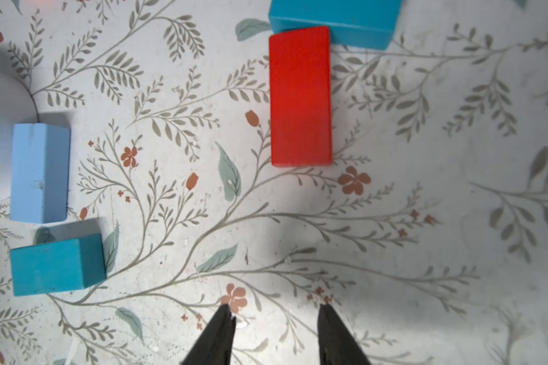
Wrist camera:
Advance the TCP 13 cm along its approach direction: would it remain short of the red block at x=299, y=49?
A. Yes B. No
B.
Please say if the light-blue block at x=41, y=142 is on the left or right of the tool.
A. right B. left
B.
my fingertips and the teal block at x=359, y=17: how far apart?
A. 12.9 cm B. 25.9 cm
A.
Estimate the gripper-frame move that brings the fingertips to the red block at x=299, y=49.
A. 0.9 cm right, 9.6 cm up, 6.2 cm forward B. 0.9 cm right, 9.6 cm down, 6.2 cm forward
A.
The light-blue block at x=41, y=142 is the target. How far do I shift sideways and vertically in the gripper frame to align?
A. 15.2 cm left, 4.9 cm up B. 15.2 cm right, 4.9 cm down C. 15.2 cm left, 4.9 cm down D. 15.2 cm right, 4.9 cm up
A.
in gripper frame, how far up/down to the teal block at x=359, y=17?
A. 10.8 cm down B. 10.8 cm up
B.
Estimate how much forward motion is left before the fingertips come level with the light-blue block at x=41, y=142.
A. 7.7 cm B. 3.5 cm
A.
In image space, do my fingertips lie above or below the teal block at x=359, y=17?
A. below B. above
A.
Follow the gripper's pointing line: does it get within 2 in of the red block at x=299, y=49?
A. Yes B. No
B.
